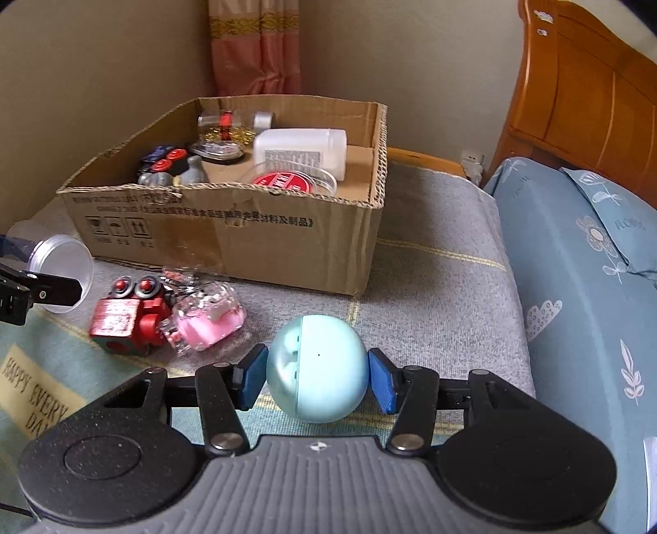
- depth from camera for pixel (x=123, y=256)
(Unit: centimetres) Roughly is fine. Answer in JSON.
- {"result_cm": 21}
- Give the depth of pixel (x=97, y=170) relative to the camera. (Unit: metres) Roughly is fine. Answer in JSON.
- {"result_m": 0.21}
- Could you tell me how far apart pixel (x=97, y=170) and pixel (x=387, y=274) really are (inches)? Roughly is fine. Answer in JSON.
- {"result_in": 11}
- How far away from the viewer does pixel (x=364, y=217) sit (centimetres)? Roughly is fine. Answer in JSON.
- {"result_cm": 16}
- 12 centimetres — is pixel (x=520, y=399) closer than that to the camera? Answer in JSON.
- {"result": true}
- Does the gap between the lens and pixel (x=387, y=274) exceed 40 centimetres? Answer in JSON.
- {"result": false}
